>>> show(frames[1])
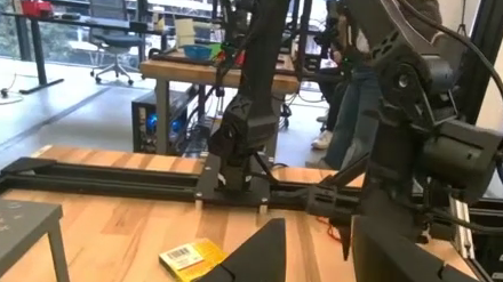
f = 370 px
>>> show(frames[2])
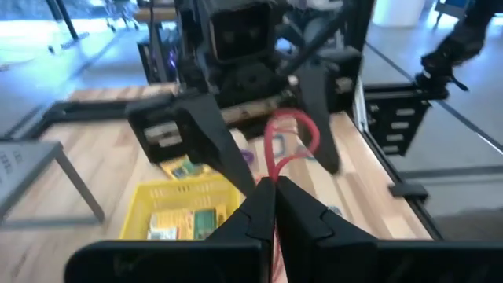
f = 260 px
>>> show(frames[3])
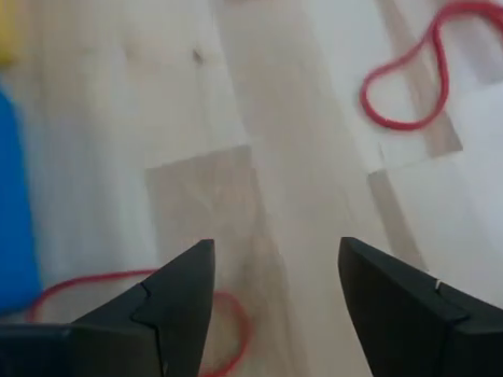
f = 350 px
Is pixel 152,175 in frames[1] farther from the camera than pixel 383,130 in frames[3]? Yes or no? Yes
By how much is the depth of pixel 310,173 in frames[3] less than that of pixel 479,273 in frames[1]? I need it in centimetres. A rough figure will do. 35 centimeters
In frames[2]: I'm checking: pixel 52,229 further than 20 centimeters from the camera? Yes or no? Yes
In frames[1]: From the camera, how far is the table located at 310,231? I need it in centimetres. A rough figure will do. 58 centimeters
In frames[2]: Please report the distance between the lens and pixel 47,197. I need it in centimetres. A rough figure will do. 44 centimeters
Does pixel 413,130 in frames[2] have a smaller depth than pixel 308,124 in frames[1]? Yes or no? Yes
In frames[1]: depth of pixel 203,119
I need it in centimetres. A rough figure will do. 303 centimeters
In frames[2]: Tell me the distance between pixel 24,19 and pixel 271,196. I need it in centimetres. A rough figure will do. 557 centimeters
